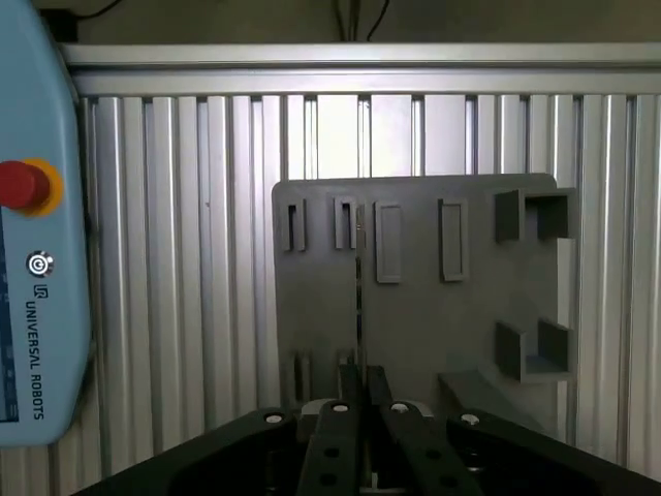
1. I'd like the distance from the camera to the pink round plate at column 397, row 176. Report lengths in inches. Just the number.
pink round plate not visible
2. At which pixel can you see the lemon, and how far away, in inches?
not in frame
3. Where in the image can you see the grey fixture plate?
column 434, row 321
4. In this picture, how far from the camera is the teach pendant at column 30, row 258 (inches)? Just the number.
10.3
